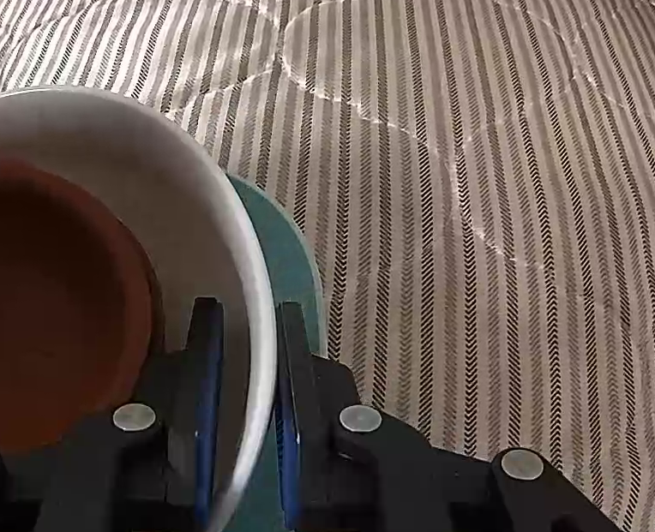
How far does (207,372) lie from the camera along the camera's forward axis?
9.2 cm

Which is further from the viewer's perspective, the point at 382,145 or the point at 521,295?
the point at 382,145

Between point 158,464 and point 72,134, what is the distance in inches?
3.28

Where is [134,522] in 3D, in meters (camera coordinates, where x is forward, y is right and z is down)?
(0.068, -0.027, 0.039)

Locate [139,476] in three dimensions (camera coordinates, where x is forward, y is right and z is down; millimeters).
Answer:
(72, -27, 33)

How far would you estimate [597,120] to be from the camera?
0.21 m

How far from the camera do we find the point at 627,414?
0.544 feet

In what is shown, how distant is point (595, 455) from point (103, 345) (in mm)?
161

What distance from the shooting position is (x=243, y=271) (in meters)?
0.09

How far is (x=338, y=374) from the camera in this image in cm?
9.5

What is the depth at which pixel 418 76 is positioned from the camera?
0.728 ft

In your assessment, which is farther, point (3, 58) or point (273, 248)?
point (3, 58)

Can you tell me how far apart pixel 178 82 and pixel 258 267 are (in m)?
0.16

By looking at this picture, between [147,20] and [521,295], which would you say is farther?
[147,20]

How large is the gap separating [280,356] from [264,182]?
0.381ft

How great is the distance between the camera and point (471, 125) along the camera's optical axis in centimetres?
21.2

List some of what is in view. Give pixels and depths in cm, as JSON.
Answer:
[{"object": "brown bowl", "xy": [5, 309], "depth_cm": 10.7}]

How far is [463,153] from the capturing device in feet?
0.68
